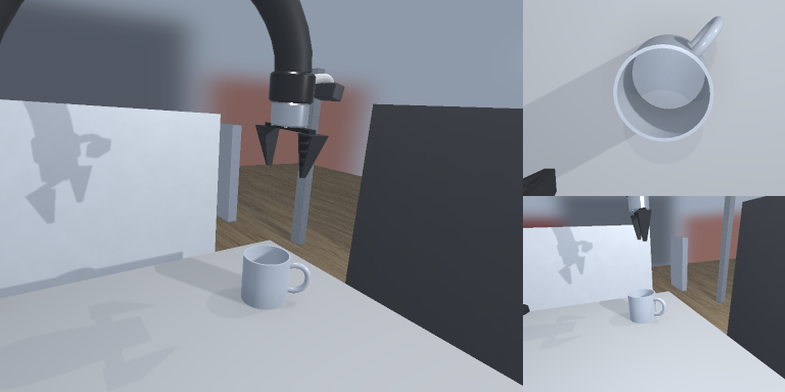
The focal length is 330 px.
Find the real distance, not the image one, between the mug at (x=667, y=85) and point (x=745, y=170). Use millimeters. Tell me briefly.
roughly 127 millimetres
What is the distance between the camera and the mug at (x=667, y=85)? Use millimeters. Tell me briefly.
341 millimetres or so.
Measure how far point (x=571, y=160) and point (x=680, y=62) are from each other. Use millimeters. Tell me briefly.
Around 163 millimetres.
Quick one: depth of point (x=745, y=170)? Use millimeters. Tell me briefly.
Somewhere near 363 millimetres.
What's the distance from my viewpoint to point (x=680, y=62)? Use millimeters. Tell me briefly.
Close to 332 millimetres.
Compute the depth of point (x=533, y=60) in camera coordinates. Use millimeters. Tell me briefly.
Depth: 351 millimetres.
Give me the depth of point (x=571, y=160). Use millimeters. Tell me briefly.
Looks like 380 millimetres.
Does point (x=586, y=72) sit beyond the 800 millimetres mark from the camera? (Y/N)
N.
